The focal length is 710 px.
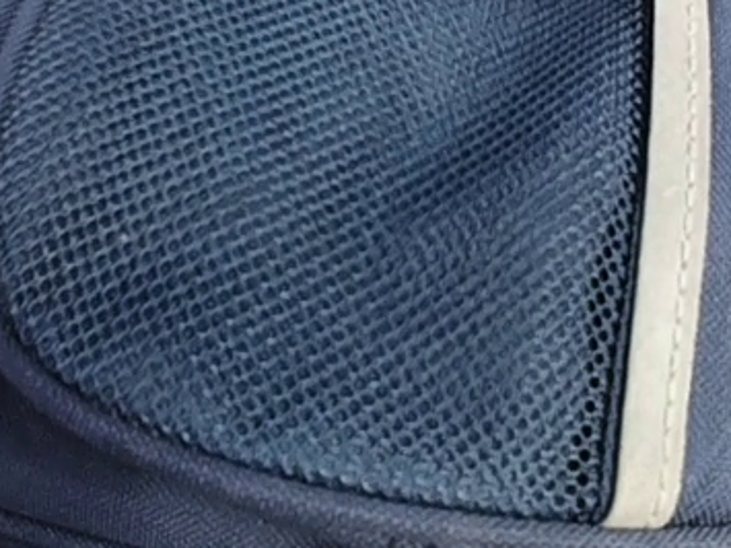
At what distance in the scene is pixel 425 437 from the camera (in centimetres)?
8.2

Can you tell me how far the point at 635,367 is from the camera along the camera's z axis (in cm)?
8.5

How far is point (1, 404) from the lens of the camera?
0.092 m

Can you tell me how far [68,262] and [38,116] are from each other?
0.021m

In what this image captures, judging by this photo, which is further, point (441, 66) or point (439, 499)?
point (441, 66)

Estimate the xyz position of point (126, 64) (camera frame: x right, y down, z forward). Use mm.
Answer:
(-33, -28, 90)

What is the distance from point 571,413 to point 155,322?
52 mm

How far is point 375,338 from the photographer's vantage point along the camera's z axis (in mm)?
86

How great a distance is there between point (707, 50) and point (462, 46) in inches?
1.60

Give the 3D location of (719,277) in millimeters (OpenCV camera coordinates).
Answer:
(49, 1, 90)

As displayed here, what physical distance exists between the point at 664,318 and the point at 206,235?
0.060 metres

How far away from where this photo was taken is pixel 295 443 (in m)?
0.080

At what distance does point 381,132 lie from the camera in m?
0.097

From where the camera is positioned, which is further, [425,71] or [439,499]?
[425,71]

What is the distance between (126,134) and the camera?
0.087 m

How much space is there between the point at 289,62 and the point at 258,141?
14 mm

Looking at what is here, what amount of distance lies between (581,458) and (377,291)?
0.033 metres

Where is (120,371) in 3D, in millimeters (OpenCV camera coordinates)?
(-29, 12, 80)

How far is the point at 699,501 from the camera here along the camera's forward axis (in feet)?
0.270

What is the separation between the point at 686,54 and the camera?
10.0cm
